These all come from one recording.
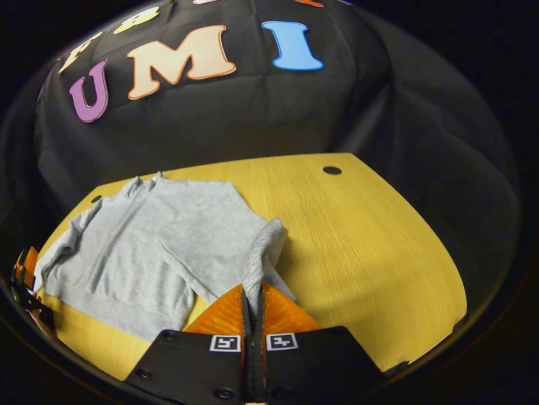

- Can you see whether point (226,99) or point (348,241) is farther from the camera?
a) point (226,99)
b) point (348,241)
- a
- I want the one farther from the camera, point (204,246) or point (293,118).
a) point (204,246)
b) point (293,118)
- b
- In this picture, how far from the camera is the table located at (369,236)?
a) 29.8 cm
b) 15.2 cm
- a
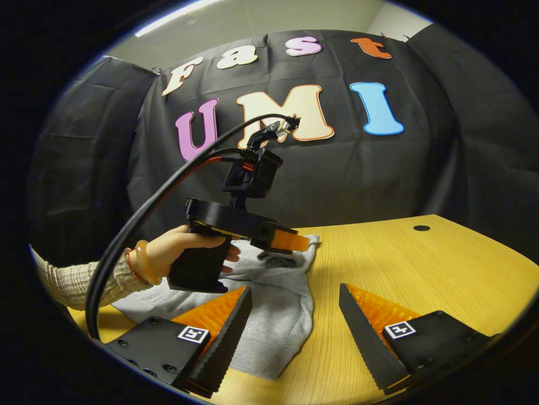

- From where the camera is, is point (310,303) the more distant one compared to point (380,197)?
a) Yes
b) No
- b
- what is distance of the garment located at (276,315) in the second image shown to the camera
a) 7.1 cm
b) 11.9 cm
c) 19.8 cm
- c
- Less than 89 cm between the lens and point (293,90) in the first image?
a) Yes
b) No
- a
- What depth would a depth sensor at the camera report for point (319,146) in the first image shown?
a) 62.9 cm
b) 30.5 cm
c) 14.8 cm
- a
